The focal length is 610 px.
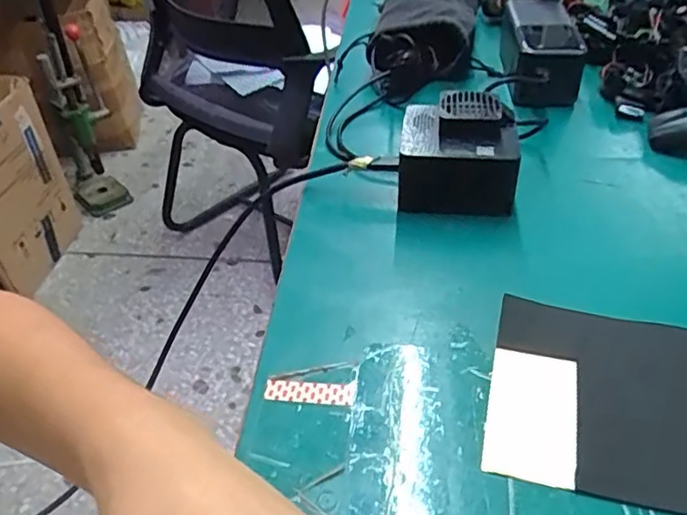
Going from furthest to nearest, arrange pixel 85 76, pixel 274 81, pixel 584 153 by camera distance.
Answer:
pixel 85 76, pixel 274 81, pixel 584 153

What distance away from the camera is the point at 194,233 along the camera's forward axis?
154.4 centimetres

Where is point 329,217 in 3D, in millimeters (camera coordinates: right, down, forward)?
(-10, -28, 433)

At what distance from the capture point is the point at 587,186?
0.43 meters

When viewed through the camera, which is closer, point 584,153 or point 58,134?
point 584,153

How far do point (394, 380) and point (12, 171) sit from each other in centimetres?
120.9

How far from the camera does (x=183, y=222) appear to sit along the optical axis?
1.57 metres

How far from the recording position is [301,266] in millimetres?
384

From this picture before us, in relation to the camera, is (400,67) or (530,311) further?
(400,67)

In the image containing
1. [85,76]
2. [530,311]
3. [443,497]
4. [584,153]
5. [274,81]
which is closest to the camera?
[443,497]

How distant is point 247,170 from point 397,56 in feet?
3.86

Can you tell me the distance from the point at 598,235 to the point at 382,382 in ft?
0.58

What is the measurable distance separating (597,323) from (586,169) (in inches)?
6.31

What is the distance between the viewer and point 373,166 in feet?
1.42

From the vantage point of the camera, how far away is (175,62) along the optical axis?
1233 millimetres

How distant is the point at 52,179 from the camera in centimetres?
143.0

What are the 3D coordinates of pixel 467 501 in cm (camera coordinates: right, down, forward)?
(5.3, 10.4, 26.2)

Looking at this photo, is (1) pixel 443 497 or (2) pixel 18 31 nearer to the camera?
(1) pixel 443 497

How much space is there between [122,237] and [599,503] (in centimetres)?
144.7

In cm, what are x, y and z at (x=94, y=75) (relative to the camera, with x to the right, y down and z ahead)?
(-65.0, -47.4, 160.4)

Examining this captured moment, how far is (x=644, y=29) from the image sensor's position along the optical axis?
0.55m

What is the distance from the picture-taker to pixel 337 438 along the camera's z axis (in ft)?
0.95

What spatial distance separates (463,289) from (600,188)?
151 mm
